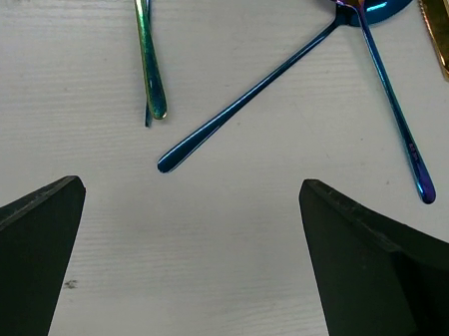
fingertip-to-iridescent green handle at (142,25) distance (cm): 13.0
